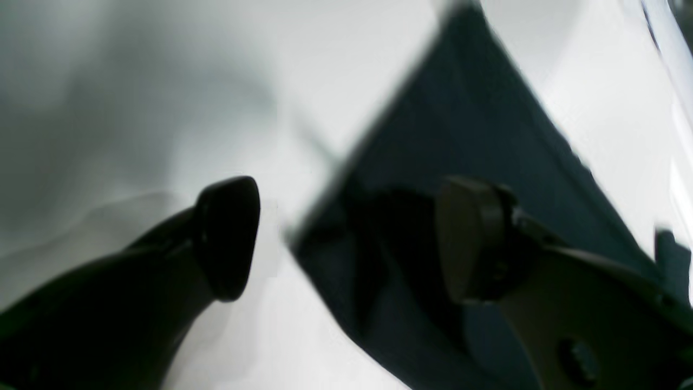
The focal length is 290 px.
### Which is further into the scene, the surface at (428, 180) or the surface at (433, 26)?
Seen from the camera, of the surface at (428, 180) and the surface at (433, 26) the further one is the surface at (433, 26).

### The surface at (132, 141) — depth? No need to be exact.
The surface at (132, 141) is at a depth of 0.16 m.

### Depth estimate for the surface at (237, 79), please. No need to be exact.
The range from the camera to the surface at (237, 79) is 0.20 m.

